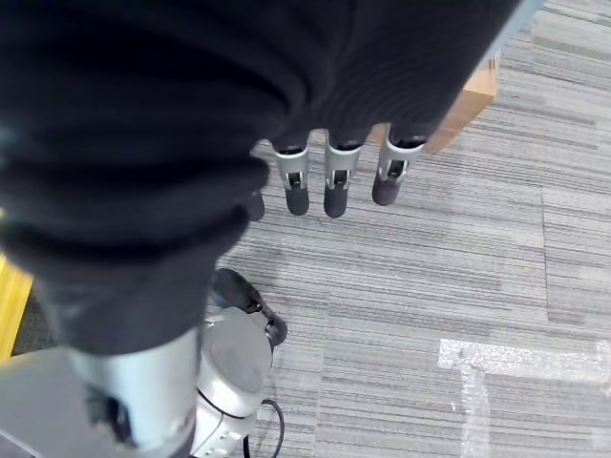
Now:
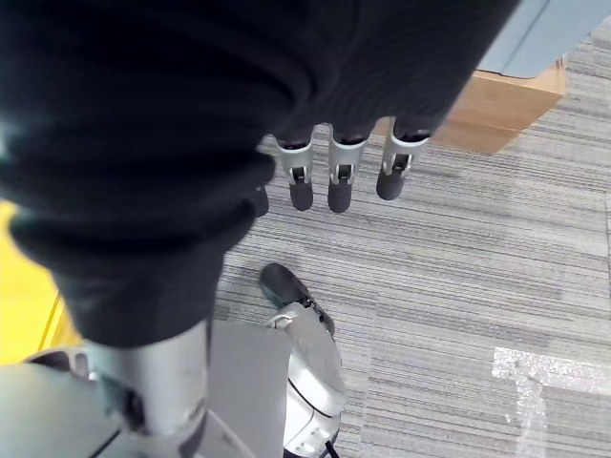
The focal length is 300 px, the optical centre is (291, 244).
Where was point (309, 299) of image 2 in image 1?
[259, 303]
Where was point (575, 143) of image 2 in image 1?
[513, 140]
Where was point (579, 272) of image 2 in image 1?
[517, 263]
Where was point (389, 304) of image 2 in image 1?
[340, 304]
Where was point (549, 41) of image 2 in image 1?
hidden
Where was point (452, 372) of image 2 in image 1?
[400, 366]
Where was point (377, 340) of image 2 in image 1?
[330, 339]
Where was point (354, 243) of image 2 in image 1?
[306, 245]
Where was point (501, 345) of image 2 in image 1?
[446, 337]
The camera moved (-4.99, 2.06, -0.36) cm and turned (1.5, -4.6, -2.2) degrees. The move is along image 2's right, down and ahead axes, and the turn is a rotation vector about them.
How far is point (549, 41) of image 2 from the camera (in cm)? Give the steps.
In image 1: hidden, so can't triangulate
Depth by eye: about 40.3 cm
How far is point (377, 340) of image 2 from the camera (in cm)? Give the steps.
In image 1: (330, 339)
Lens distortion: small
Corrected for the turn = (330, 339) rotated by (-1.5, 4.6, 2.2) degrees = (351, 351)
Shift in x = 351 - 377 = -26 px
Pixels from centre = 351 - 291 = 60 px
Depth = (focal length * move right - pixels from centre * move ahead) / shift = (300 * (-4.99) - 60 * (-0.36)) / (-26) = (-1497 - (-21.6)) / (-26) = -1475.4 / (-26) = 56.7 cm
